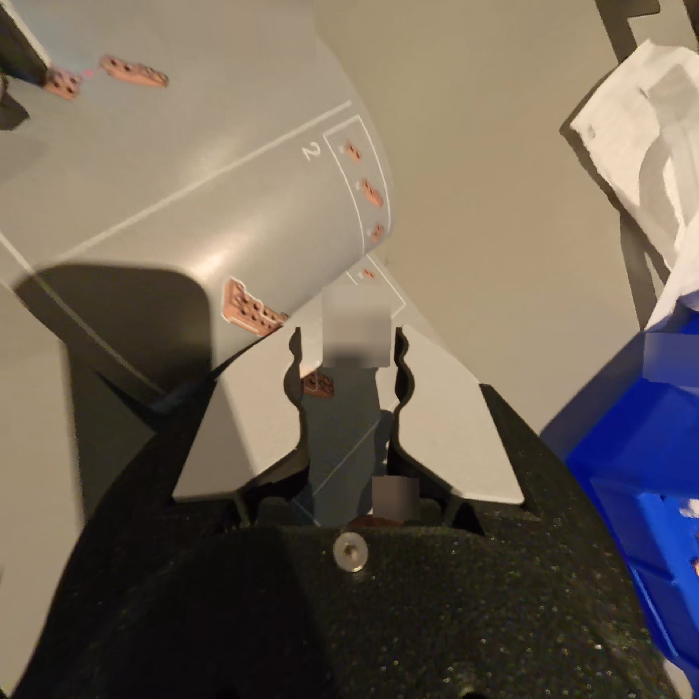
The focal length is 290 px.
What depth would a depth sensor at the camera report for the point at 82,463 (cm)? 11.8 cm
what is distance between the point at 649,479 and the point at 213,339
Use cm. 23.3 cm
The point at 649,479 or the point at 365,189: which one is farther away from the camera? the point at 649,479
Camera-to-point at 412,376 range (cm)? 9.5 cm
